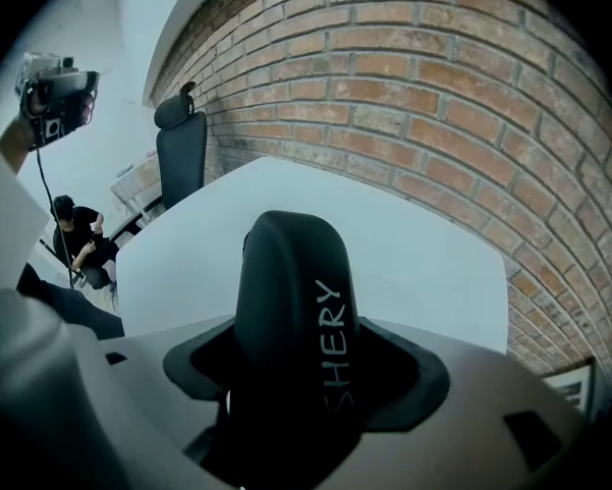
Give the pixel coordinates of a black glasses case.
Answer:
(297, 330)

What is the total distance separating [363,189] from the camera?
1.195 ft

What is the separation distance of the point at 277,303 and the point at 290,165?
47.9 cm

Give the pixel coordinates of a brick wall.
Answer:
[462,106]

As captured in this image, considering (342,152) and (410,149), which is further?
(342,152)

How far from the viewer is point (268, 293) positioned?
9.4 cm

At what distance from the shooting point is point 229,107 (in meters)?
0.468

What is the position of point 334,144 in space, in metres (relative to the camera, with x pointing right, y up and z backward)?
(0.077, 0.265, -0.359)

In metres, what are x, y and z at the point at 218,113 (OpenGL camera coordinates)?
(-0.410, 0.624, -0.530)

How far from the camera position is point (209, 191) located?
39.2 centimetres

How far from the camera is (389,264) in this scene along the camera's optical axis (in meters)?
0.233

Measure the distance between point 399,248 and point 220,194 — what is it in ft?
1.460

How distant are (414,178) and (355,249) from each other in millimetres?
228

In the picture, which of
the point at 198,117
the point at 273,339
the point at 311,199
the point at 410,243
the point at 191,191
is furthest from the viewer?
the point at 191,191

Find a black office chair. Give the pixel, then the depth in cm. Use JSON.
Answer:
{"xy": [179, 147], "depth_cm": 48.8}

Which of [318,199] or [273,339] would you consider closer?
[273,339]

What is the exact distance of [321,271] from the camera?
3.85 inches

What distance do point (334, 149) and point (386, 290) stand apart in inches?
14.35

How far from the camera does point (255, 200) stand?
349 mm

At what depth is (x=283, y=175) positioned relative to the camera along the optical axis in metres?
0.422
